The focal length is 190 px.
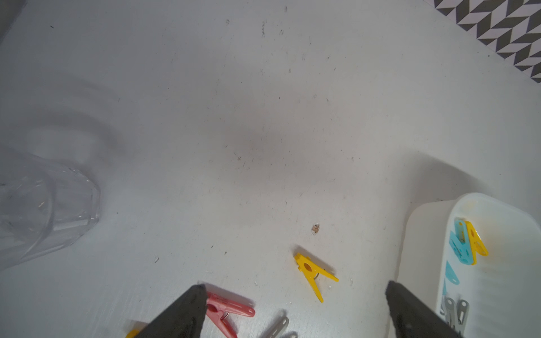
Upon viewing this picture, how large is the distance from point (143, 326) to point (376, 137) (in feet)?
1.08

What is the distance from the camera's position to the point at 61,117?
17.6cm

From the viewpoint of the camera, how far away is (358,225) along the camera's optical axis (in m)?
0.24

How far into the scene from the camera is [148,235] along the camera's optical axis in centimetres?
18.3

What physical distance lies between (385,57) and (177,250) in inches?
14.41

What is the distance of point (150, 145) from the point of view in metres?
0.19

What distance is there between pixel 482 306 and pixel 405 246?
0.15m

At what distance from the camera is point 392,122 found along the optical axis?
0.900ft

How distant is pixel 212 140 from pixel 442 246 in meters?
0.27

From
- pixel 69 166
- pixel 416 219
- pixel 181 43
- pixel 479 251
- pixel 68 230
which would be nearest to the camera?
pixel 68 230

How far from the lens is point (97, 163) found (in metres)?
0.18

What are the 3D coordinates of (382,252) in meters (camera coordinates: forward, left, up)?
(0.244, -0.136, -0.097)

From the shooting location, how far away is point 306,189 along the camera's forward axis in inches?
8.99

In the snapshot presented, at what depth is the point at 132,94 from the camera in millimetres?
193

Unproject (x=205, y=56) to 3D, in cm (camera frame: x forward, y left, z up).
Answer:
(21.6, 8.2, 12.5)

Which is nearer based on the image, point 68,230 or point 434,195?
point 68,230

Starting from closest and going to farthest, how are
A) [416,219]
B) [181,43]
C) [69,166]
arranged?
[69,166], [181,43], [416,219]

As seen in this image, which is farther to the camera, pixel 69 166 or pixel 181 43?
pixel 181 43

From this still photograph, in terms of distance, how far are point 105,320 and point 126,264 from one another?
4.6 cm

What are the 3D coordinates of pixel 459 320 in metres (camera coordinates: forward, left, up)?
(0.259, -0.251, -0.190)

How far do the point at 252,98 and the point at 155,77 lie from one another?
10.3cm

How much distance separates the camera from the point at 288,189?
223 mm

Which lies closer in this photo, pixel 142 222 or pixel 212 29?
pixel 142 222
